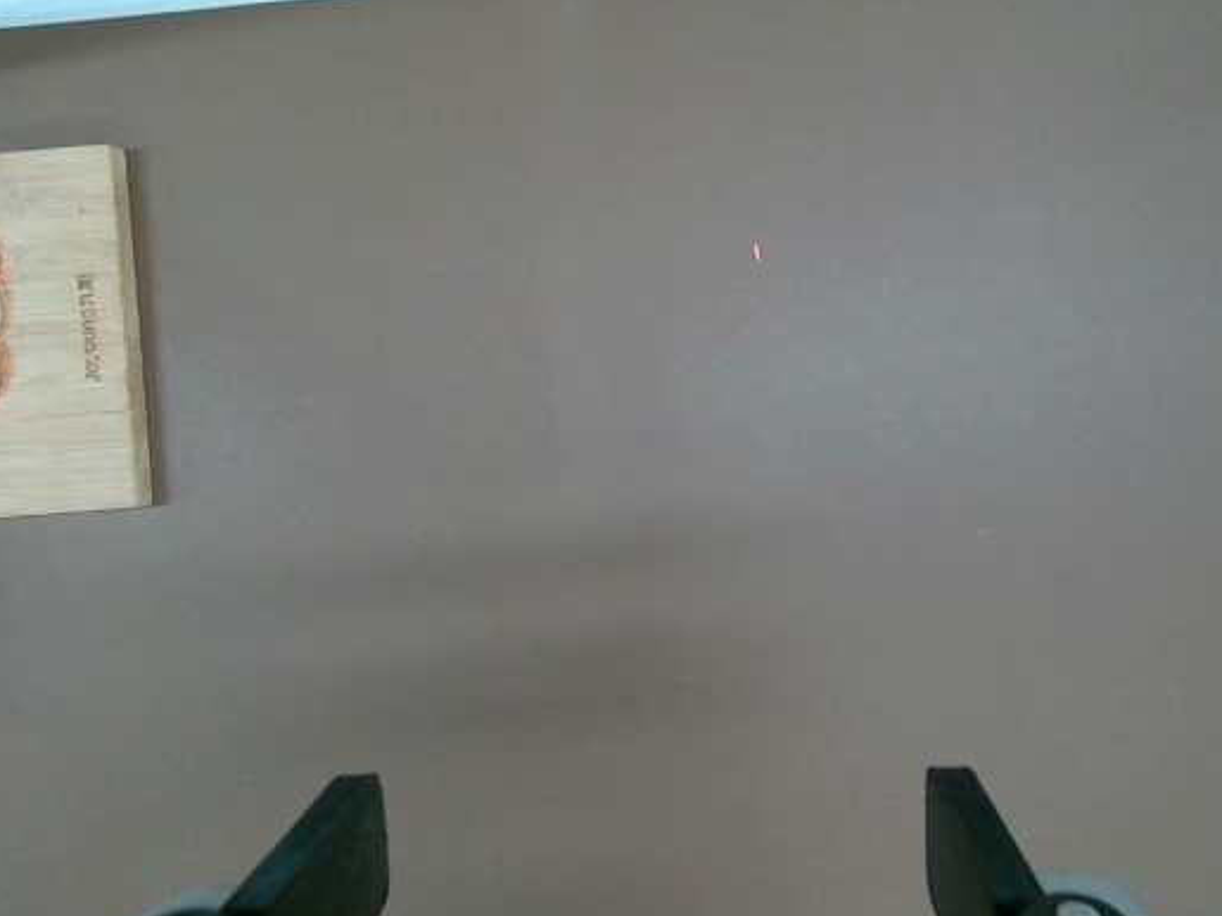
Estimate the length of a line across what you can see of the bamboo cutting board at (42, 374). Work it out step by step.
Real size ≈ 23.4 cm
Edge pixels: (26, 153), (53, 510)
Size in the image = √((53 - 26)² + (510 - 153)²) = 358 px
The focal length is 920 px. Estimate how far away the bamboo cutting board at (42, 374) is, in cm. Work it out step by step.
Depth = focal length × real size / size in the image = 920 × 23.4 / 358 = 60.1 cm
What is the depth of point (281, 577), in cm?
61.2
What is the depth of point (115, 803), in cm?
62.2
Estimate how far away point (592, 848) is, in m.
0.609
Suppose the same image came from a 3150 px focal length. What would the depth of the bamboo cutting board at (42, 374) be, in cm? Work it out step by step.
Depth = focal length × real size / size in the image = 3150 × 23.4 / 358 = 205.9 cm
